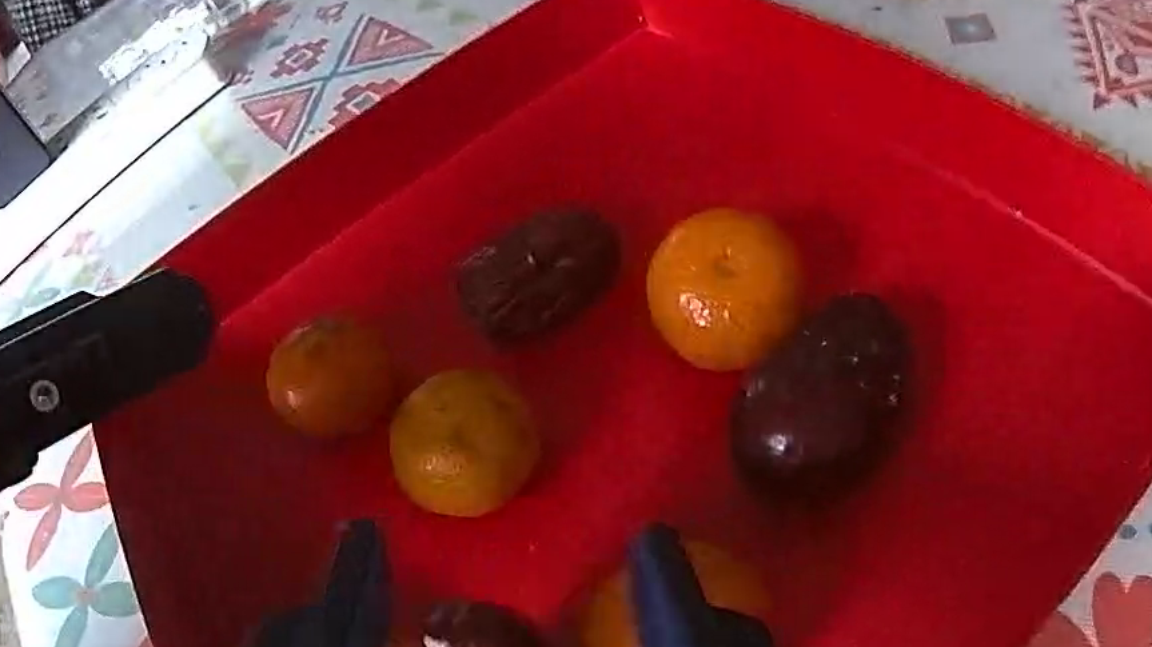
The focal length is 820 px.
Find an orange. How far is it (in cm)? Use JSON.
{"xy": [720, 284], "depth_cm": 17.1}
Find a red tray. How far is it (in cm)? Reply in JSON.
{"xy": [1076, 315], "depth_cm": 16.3}
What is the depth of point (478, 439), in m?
0.17
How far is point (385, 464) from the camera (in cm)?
20.7
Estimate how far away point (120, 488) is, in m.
0.20
